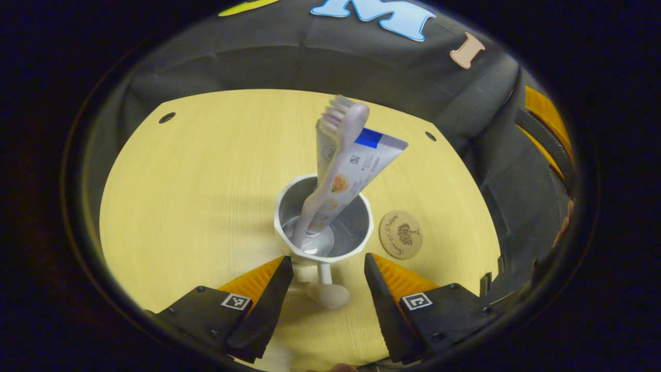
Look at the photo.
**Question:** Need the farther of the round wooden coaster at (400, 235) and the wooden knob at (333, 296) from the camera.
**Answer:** the round wooden coaster

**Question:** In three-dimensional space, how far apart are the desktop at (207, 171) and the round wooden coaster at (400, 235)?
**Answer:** approx. 0.373 metres

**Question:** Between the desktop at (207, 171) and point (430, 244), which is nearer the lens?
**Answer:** the desktop at (207, 171)

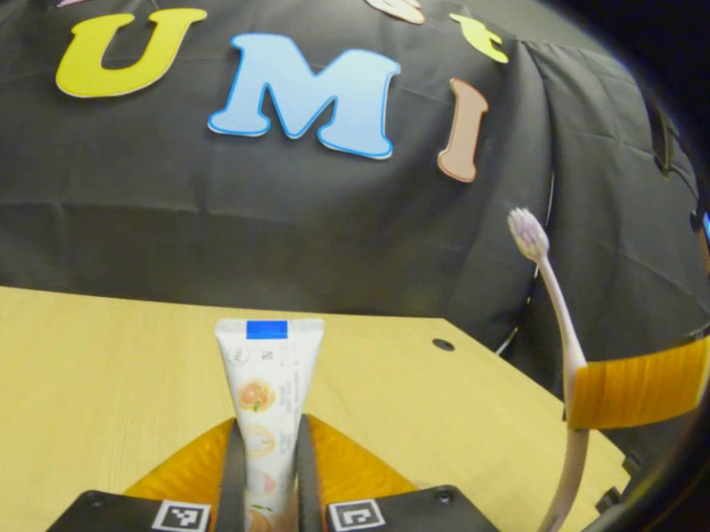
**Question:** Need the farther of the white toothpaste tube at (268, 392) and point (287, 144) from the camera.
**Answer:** point (287, 144)

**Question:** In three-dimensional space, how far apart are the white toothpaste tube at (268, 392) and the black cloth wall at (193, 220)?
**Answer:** approx. 0.515 metres

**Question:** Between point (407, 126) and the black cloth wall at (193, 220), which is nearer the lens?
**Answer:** the black cloth wall at (193, 220)

